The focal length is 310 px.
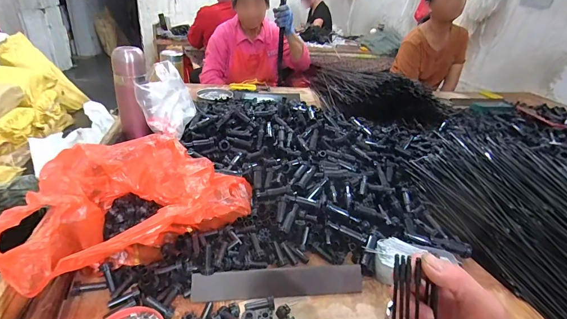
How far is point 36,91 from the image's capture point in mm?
2149

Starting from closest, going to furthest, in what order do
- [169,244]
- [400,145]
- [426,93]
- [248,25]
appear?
[169,244], [400,145], [426,93], [248,25]

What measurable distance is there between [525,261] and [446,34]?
54.97 inches

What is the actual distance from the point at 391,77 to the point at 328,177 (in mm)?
612

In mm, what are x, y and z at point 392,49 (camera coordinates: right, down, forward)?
(850, -859, 2442)

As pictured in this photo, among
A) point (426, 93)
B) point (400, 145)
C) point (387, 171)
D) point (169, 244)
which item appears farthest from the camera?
point (426, 93)

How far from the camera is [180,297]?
425 mm

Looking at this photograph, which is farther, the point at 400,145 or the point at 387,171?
the point at 400,145

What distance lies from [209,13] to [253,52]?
0.626m

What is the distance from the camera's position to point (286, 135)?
73.4 centimetres

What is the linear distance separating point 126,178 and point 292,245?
0.900ft

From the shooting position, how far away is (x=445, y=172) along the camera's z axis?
669 millimetres

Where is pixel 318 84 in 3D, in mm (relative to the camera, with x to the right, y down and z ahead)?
(152, -322, 1354)

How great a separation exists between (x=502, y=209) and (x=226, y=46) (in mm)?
1331

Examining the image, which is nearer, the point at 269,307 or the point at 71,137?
the point at 269,307

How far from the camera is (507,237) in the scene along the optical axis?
533 mm

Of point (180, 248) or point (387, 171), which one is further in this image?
point (387, 171)

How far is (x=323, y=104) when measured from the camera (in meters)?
1.156

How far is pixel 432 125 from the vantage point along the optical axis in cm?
109.2

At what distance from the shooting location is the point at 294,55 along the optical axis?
4.978 feet

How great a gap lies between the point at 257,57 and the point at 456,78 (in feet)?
3.540

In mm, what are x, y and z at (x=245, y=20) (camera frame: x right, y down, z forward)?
(-170, -626, 1405)

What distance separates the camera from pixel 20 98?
202.6 centimetres
